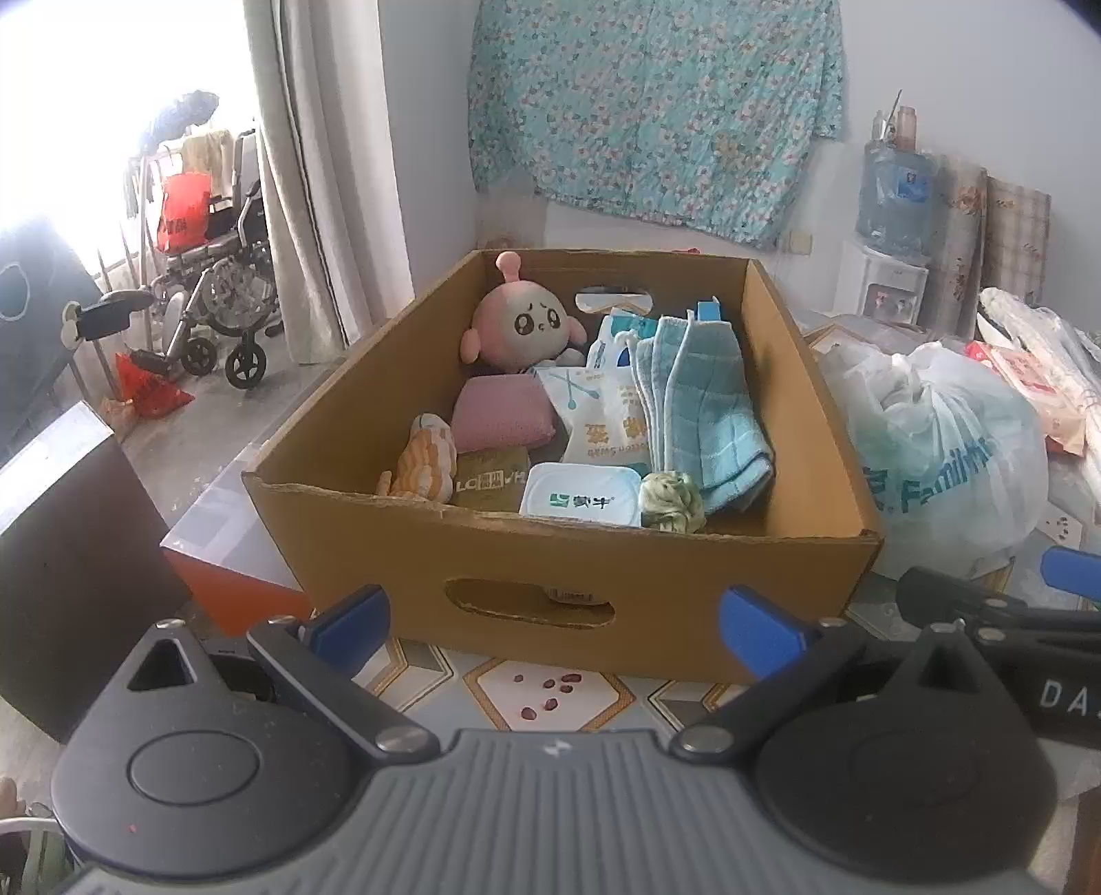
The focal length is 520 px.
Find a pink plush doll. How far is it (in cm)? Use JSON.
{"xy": [524, 324], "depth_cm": 46.5}
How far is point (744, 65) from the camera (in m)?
1.276
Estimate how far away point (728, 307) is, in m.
0.486
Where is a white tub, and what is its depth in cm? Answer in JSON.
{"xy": [582, 498], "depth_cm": 27.8}
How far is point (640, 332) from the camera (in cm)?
46.4
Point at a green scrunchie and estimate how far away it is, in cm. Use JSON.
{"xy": [673, 493], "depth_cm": 27.3}
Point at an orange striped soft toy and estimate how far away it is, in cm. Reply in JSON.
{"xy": [424, 465], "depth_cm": 32.6}
